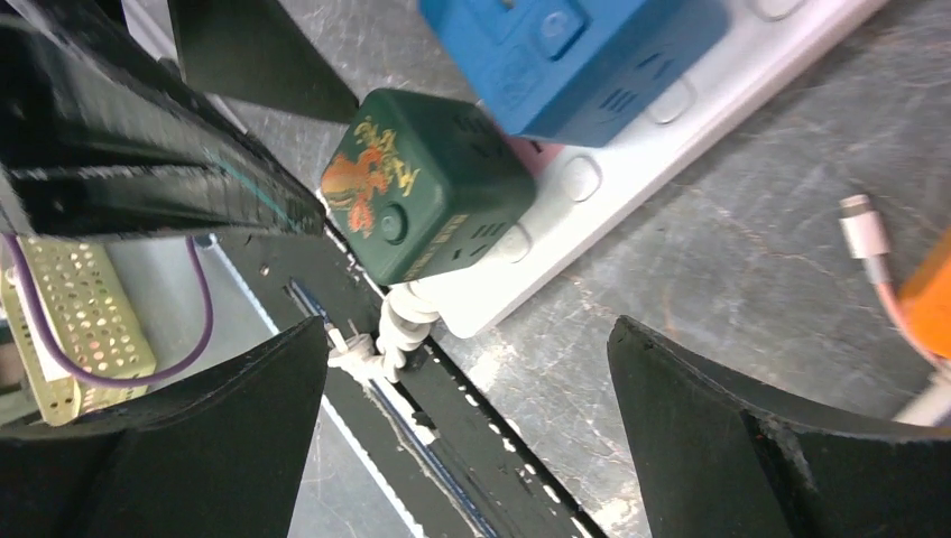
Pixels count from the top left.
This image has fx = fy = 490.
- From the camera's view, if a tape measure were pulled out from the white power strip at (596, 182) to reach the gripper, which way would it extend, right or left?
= left
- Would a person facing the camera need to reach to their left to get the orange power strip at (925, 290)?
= yes
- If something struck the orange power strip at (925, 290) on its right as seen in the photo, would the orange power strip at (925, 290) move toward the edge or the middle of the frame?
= the middle
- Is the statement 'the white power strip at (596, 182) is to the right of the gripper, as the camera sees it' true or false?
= true
